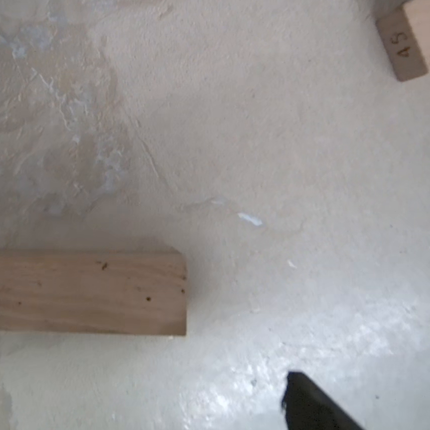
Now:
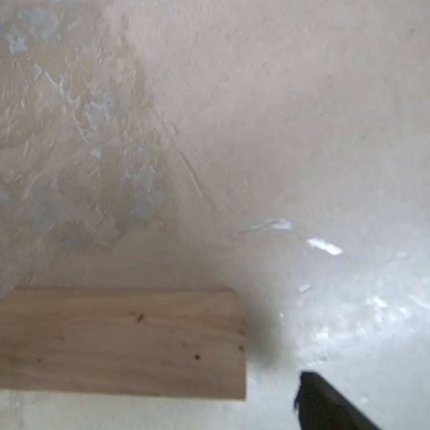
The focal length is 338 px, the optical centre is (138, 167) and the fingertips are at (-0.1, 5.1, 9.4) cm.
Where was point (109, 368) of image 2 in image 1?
[77, 309]
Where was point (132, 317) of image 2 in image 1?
[98, 265]
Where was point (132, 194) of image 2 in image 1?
[103, 173]
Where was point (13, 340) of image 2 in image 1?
out of view
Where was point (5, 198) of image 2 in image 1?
out of view
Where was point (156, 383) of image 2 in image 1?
[114, 321]
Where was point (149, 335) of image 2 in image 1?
[110, 281]
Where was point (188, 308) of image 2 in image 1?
[143, 260]
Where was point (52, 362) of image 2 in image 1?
[30, 304]
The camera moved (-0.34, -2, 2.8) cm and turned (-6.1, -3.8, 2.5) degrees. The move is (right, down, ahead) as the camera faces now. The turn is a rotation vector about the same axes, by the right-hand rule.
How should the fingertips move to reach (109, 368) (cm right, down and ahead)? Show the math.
Same point in image 1: (77, 309)
Lens distortion: small
Without the rotation = (77, 309) rotated by (6.1, 3.8, -2.5) degrees = (107, 269)
Disparity in y = 269 − 368 = -99 px
Pixels from centre = 269 − 167 = 102 px
Depth = (focal length × move down − pixels from centre × move ahead) ÷ disparity = (338 × (-2) − 102 × 2.8) ÷ (-99) = (-676 − 285.6) ÷ (-99) = -961.6 ÷ (-99) = 9.7 cm
Right of the camera ≈ -0.8 cm
Down from the camera ≈ 5.4 cm
Offset = (right, down, depth) − fingertips = (-0.8, 5.4, 9.7) − (-0.1, 5.1, 9.4) = (-0.7, 0.3, 0.3) cm
Is that point where the fingertips would close? yes
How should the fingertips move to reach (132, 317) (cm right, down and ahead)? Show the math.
Same point in image 1: (98, 265)
Lens distortion: small
Without the rotation = (98, 265) rotated by (6.1, 3.8, -2.5) degrees = (125, 228)
Disparity in y = 228 − 317 = -89 px
Pixels from centre = 228 − 167 = 61 px
Depth = (focal length × move down − pixels from centre × move ahead) ÷ disparity = (338 × (-2) − 61 × 2.8) ÷ (-89) = (-676 − 170.8) ÷ (-89) = -846.8 ÷ (-89) = 9.5 cm
Right of the camera ≈ -0.2 cm
Down from the camera ≈ 3.9 cm
Offset = (right, down, depth) − fingertips = (-0.2, 3.9, 9.5) − (-0.1, 5.1, 9.4) = (-0.1, -1.2, 0.1) cm
Is that point where the fingertips would close? maybe
